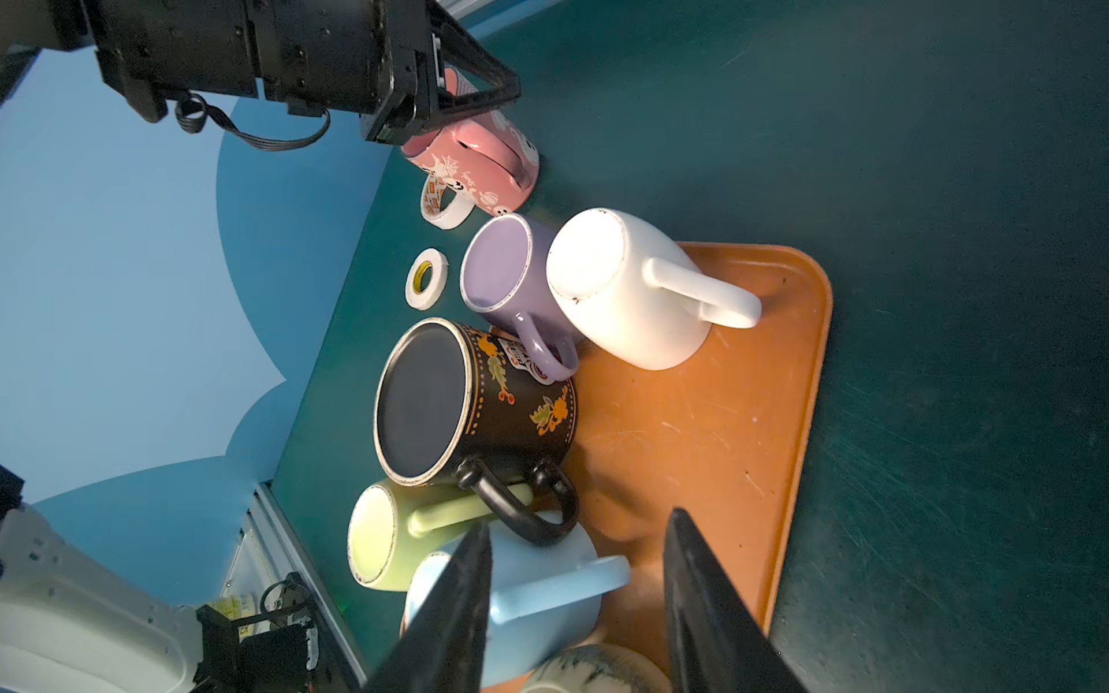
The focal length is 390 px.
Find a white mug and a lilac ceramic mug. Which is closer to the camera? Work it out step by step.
White mug: at (633, 292), depth ≈ 20.5 cm
Lilac ceramic mug: at (506, 292), depth ≈ 27.0 cm
Comparison: 20.5 < 27.0
Answer: white mug
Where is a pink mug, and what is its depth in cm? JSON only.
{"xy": [479, 155], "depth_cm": 36.6}
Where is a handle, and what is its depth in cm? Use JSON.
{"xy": [729, 304], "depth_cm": 20.9}
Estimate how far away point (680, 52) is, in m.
0.348
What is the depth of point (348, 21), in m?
0.191
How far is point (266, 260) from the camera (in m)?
0.589
